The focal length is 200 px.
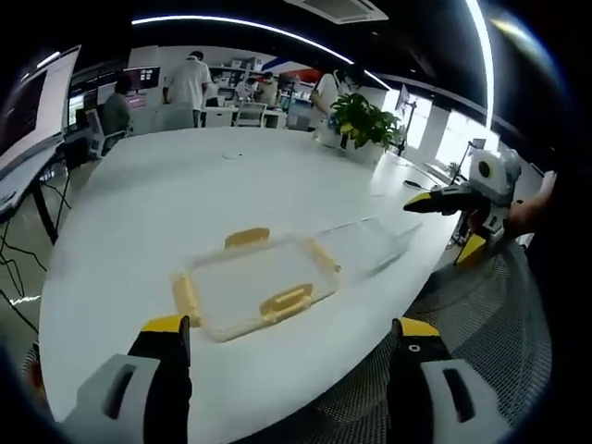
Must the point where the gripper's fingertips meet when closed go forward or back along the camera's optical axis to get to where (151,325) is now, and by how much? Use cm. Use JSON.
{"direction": "back", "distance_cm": 4.9}

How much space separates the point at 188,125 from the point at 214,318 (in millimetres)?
1433

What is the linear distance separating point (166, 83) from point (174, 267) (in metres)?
3.035

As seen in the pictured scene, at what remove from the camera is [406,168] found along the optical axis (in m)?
1.204

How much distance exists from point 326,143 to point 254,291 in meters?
0.987

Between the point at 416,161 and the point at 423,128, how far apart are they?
1009 millimetres

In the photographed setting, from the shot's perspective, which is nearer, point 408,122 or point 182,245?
point 182,245

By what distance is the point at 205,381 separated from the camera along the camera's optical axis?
0.388ft

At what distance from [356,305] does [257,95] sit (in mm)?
4731

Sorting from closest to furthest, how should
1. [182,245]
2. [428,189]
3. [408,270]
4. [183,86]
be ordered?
[182,245] < [408,270] < [428,189] < [183,86]

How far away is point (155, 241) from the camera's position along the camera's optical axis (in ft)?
0.751

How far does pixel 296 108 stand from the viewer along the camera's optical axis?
9.402 ft

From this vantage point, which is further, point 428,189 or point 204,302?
point 428,189

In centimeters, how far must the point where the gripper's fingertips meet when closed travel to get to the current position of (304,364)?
8.4

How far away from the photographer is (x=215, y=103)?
3.361 metres

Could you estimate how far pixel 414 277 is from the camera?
284 millimetres

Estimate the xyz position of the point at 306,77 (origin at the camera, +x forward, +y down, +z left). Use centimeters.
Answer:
(436.5, -434.8, -38.3)

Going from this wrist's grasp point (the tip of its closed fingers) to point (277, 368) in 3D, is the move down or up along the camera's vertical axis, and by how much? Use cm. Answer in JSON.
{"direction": "down", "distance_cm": 7.7}

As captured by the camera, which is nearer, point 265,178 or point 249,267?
point 249,267

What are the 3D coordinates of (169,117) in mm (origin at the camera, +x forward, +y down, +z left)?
(983, -770, 848)

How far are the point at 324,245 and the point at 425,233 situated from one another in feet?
1.046

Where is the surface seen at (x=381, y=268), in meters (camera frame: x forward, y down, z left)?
(0.287, 0.063, -0.141)

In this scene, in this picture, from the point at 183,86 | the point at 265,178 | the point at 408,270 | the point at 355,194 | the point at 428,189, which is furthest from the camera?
the point at 183,86

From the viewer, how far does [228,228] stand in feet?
0.951

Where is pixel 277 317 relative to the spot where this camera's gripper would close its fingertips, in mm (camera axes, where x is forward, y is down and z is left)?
(56, 37, 14)

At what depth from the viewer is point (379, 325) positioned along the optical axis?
202 millimetres

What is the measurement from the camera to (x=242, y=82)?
390.5 cm
